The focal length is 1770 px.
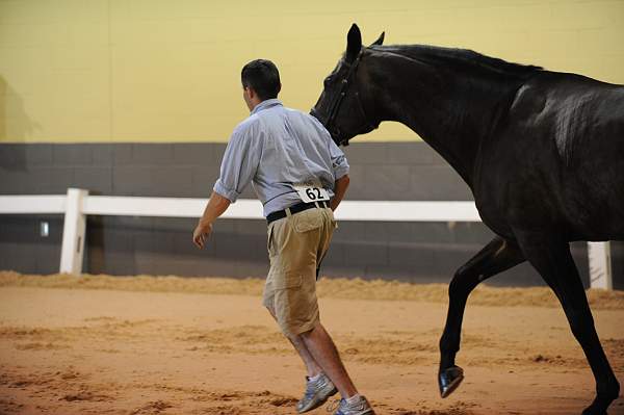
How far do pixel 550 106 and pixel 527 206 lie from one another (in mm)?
521

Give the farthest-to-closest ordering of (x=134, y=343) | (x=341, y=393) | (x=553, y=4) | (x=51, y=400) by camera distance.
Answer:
(x=553, y=4) > (x=134, y=343) > (x=51, y=400) > (x=341, y=393)

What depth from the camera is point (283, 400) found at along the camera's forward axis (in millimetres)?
9016

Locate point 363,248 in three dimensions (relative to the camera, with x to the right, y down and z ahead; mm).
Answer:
(529, 417, 18203)

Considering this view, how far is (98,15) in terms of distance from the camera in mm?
19406

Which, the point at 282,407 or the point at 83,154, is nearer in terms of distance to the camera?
the point at 282,407

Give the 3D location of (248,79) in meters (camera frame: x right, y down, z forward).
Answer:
(-0.29, -0.58, 8.07)

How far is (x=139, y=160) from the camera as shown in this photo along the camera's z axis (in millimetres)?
19328

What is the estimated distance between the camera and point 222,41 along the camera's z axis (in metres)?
18.8

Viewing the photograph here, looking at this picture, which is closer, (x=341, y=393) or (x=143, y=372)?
(x=341, y=393)

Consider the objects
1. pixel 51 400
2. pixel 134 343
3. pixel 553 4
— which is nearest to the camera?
pixel 51 400

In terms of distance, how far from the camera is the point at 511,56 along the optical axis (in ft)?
56.0

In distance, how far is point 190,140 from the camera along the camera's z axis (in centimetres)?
1906

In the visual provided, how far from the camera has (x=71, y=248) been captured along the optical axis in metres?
19.0

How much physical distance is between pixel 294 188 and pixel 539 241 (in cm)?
118

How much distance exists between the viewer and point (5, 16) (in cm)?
1983

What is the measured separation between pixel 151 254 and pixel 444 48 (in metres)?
10.4

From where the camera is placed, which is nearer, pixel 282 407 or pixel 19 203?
pixel 282 407

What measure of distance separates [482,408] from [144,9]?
1110cm

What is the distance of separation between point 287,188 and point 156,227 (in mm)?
11660

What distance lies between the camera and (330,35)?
709 inches

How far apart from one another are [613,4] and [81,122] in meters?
6.29

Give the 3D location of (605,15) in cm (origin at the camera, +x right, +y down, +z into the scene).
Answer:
(274, -179, 1652)
